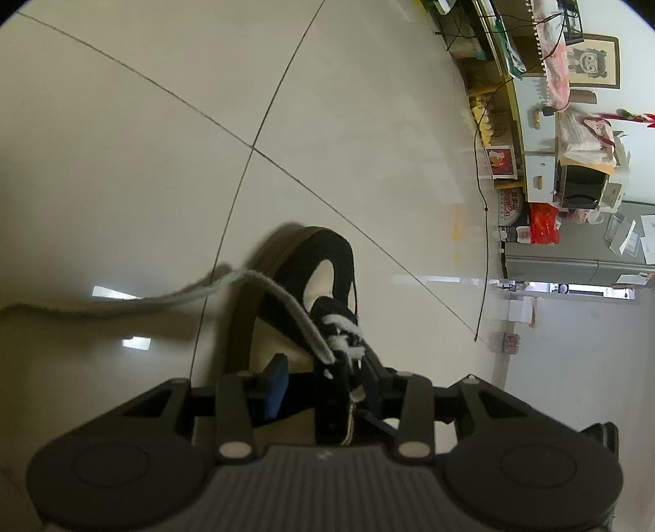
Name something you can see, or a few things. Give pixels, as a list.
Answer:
- thin black cable (485, 229)

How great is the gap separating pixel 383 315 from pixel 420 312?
0.512 ft

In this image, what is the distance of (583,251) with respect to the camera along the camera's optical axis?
1516mm

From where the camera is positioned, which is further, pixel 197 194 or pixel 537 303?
pixel 537 303

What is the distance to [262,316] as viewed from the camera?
19.5 cm

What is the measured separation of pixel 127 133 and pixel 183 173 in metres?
0.046

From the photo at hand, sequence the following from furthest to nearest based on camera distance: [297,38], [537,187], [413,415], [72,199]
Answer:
[537,187], [297,38], [72,199], [413,415]

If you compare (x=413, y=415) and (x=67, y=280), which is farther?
(x=67, y=280)

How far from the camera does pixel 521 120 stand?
946 millimetres

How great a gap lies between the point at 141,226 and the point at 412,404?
0.162m

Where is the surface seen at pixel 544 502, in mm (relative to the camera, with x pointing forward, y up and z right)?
(34, -39, 40)

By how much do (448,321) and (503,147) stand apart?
1.093m

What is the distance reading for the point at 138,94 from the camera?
0.131m

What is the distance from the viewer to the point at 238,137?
0.649 feet

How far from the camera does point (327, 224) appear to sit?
28.9cm

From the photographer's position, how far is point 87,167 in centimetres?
11.8

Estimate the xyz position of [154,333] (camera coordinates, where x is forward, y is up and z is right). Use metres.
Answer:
(0.161, -0.026, -0.101)

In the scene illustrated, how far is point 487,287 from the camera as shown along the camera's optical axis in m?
1.293
